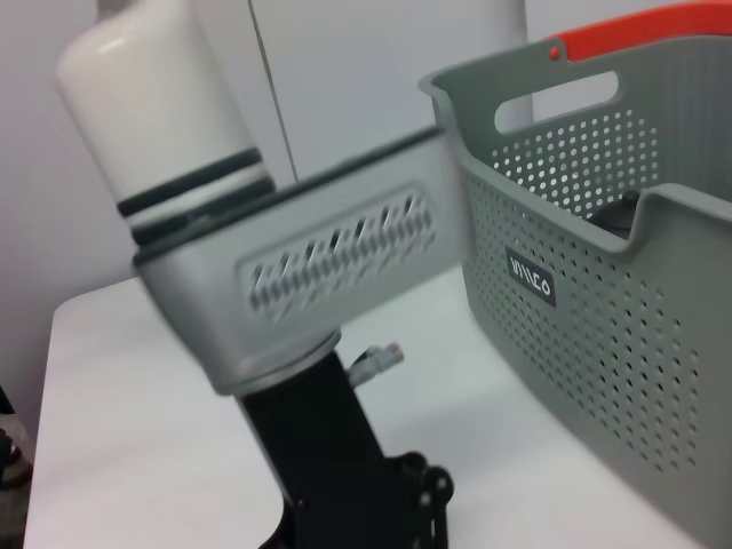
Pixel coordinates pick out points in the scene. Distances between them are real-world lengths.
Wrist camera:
How far off is the spot at (428, 348) from the spot at (285, 224)? Reply in plain English.
Answer:
The real-world distance between the spot at (285, 224) and the spot at (428, 348) is approximately 33.5 cm.
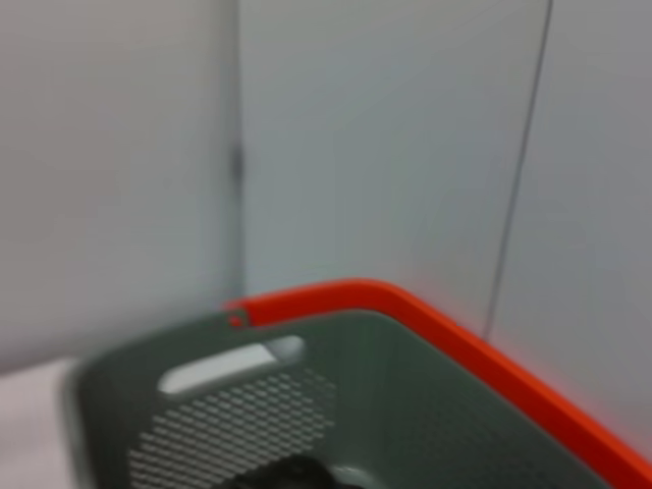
How far off is the spot at (414, 31) from the spot at (377, 271)? Reply in plain English.
Answer:
The real-world distance between the spot at (377, 271) and the spot at (414, 31) is approximately 19.9 cm.
